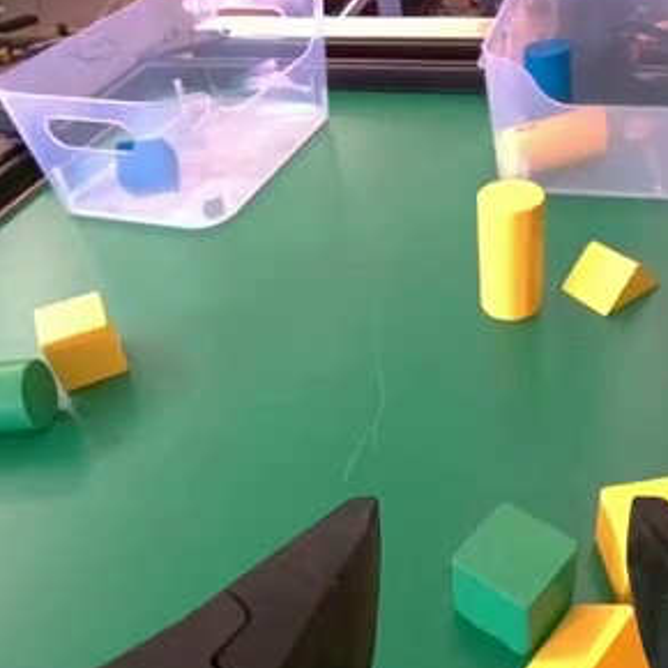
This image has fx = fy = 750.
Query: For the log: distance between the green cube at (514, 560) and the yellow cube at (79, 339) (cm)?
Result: About 23.2 cm
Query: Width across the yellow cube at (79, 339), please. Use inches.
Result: About 1.3 in
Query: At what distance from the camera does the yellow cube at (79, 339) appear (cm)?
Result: About 34.1 cm
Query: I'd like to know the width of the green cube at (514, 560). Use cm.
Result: About 3.8 cm
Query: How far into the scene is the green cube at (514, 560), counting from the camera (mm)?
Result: About 231 mm
